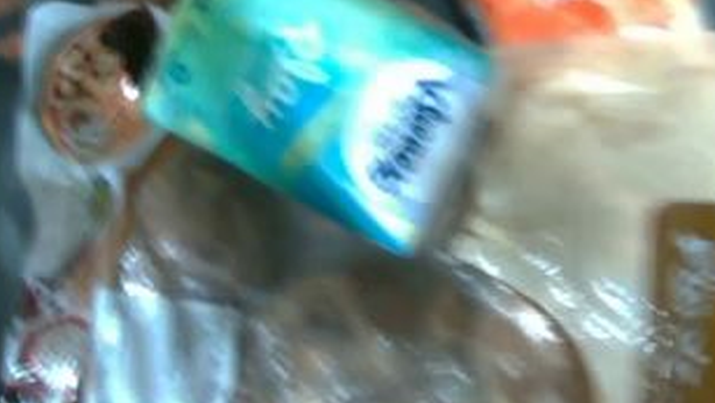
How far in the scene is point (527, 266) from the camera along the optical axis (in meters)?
0.19

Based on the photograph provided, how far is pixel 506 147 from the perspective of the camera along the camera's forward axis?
0.19 m

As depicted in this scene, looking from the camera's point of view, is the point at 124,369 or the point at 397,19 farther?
the point at 124,369

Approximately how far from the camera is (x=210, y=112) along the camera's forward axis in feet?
0.60

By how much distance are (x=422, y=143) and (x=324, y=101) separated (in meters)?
0.02

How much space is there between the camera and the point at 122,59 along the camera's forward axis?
202 mm

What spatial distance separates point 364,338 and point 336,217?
0.04m

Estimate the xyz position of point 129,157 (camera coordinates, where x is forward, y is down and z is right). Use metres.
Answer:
(0.201, -0.011, -0.057)

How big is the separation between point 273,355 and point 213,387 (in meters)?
0.02

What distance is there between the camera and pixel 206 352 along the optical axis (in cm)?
19.6

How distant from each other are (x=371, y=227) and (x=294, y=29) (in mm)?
47

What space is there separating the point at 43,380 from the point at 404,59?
0.13 meters

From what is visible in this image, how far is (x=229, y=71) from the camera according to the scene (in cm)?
17.9

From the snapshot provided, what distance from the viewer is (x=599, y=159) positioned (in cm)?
18.3

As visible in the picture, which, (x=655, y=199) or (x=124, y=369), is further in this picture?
(x=124, y=369)

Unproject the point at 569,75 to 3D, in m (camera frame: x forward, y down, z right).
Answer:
(0.187, -0.032, 0.053)

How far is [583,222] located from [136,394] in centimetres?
12.1

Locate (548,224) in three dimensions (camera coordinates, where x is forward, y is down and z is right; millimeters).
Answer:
(186, 6, 48)

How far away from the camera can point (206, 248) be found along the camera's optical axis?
19.7 cm

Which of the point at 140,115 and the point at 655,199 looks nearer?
the point at 655,199

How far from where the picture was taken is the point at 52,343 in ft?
0.67
